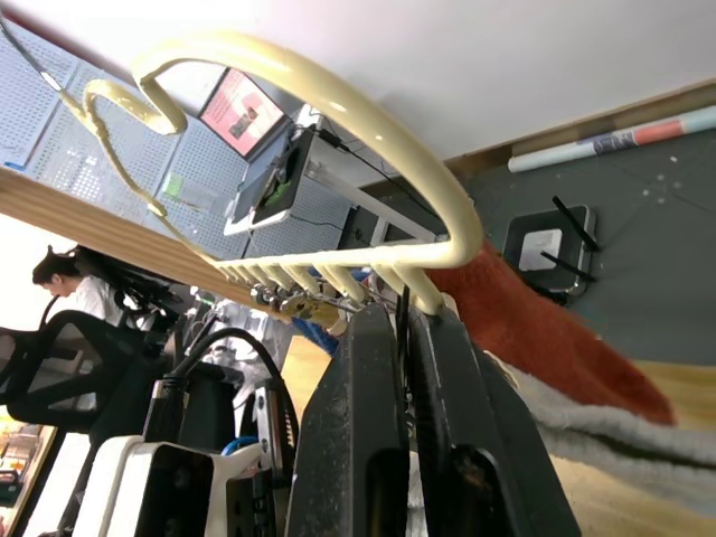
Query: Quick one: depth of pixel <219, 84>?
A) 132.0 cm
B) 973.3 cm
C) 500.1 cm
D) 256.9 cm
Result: A
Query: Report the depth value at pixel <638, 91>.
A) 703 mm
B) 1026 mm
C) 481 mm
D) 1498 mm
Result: B
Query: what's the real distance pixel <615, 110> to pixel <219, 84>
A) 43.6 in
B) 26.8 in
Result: A
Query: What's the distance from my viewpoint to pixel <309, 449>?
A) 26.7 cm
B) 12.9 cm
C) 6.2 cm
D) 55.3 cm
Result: C
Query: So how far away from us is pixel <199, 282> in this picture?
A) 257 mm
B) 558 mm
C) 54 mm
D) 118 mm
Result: B
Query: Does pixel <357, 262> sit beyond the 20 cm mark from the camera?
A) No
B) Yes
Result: A
